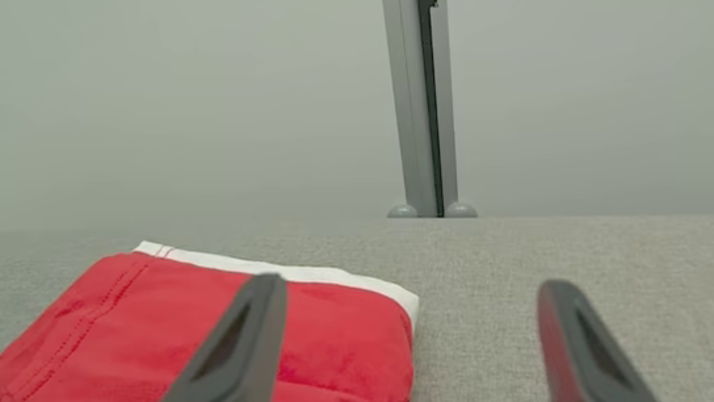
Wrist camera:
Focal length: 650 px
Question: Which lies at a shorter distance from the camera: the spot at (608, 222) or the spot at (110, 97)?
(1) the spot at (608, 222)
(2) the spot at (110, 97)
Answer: (1)

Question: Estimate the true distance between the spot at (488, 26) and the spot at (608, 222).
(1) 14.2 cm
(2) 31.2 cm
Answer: (2)

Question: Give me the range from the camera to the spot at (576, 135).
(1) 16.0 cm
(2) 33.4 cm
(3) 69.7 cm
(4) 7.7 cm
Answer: (3)

